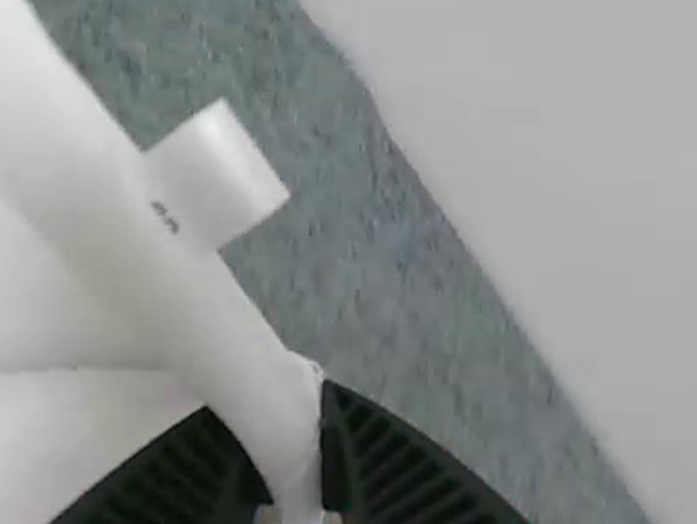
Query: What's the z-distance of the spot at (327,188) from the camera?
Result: ~0.353 metres
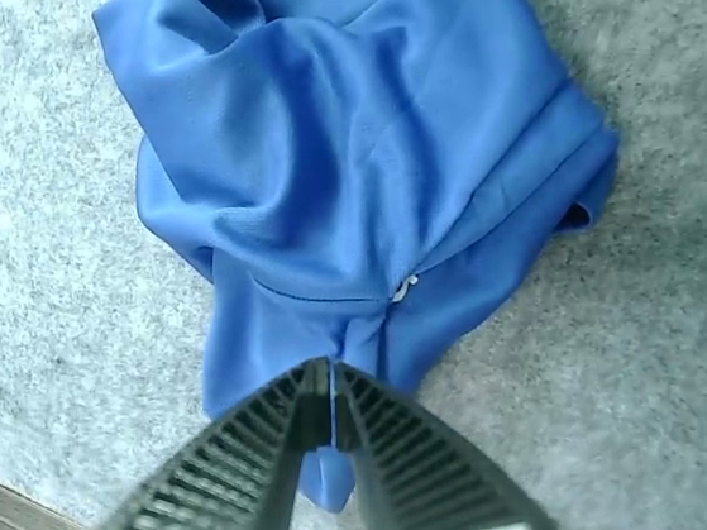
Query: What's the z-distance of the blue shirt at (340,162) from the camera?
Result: ~0.192 metres
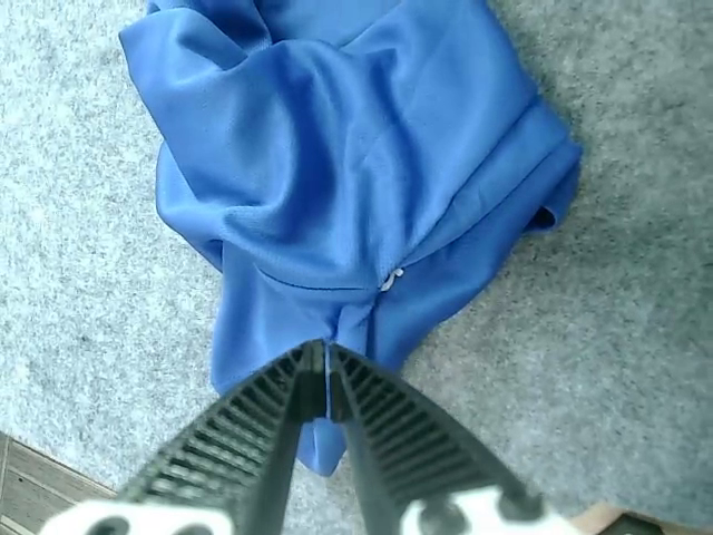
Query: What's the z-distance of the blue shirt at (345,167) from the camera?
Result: ~0.189 metres
